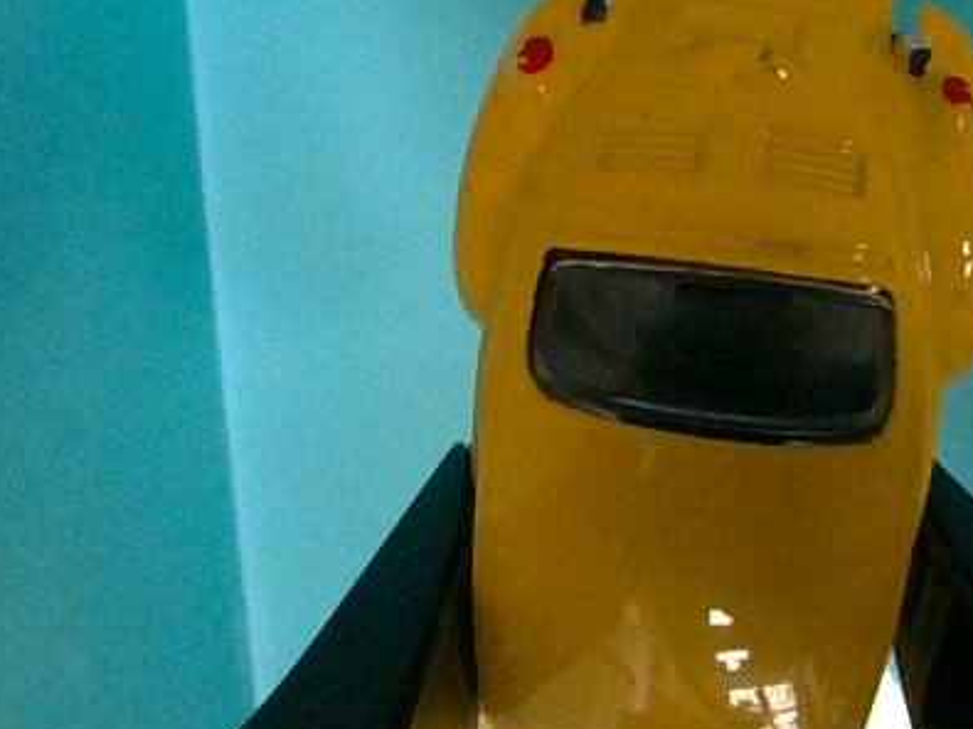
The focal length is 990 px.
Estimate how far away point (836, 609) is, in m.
0.074
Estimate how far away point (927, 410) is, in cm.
7.3
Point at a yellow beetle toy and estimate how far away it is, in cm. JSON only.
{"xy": [713, 456], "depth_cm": 7.1}
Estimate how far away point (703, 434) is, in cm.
7.1
